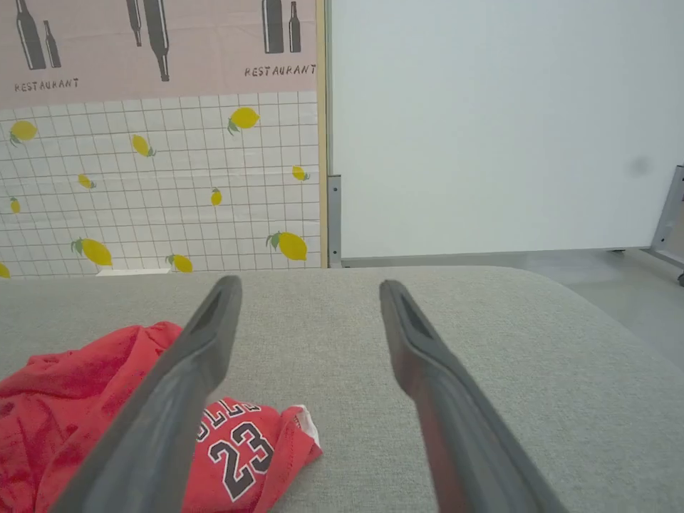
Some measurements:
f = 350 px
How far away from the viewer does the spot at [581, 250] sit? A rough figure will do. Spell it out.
One hundred thirty centimetres
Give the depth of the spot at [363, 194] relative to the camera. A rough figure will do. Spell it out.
One hundred fifteen centimetres
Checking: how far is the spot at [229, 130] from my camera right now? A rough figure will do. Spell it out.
Eighty-eight centimetres
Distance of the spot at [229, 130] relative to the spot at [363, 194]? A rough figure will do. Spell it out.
Forty-seven centimetres
